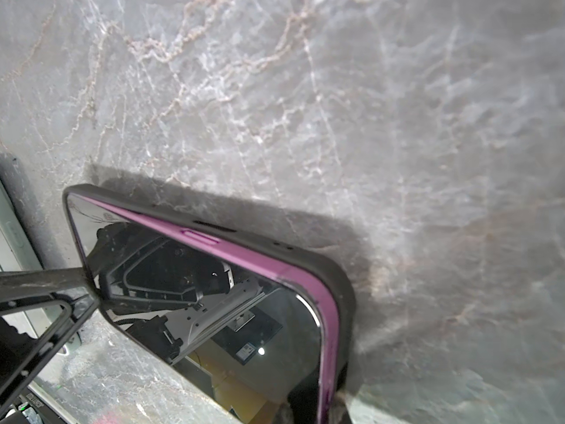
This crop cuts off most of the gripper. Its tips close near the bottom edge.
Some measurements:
> To point the jaws dead-on at the purple phone at (230, 302), how much should they move horizontally and vertically in the gripper's frame in m? Digits only. Count right and up as positive.
[-0.025, 0.029]
> Project the fingertip-to-purple phone at (230, 302) vector onto the approach axis: how long is it in m? Digits only.
0.019
